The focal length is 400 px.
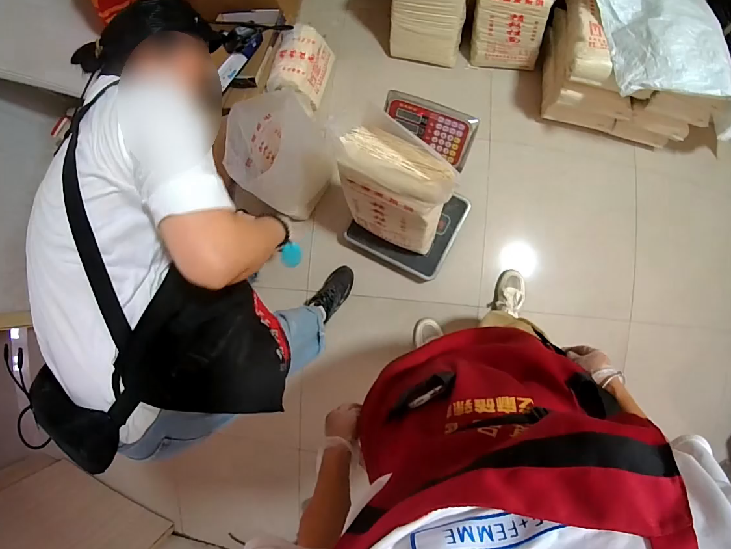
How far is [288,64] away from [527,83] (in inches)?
35.14

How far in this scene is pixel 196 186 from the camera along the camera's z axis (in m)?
0.451

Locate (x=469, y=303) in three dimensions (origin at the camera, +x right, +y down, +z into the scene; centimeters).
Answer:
(35.2, 9.5, 132.0)

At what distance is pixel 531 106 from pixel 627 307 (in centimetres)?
83.7

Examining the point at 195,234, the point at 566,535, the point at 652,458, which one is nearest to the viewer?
the point at 566,535

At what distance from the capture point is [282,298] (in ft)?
4.600

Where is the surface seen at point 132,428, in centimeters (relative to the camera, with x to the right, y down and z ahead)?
(-33.9, 20.9, 47.0)

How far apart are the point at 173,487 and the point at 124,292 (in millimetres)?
1450

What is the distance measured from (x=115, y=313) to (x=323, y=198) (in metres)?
1.031

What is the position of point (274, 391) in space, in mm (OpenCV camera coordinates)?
(-192, 240, 795)

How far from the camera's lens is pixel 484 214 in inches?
52.24

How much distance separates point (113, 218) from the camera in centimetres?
45.1

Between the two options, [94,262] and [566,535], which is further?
[94,262]

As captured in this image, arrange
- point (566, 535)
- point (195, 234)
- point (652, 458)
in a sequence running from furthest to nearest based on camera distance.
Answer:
point (195, 234) → point (652, 458) → point (566, 535)

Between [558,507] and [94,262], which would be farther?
[94,262]

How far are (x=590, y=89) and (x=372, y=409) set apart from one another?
114.7cm

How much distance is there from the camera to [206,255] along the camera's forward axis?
43.2 cm

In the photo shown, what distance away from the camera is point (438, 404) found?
46.9 centimetres

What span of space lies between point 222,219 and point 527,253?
110.7 centimetres

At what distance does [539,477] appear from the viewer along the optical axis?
0.185 m

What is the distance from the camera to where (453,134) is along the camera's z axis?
0.949 m

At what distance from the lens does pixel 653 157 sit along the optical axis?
4.210 feet
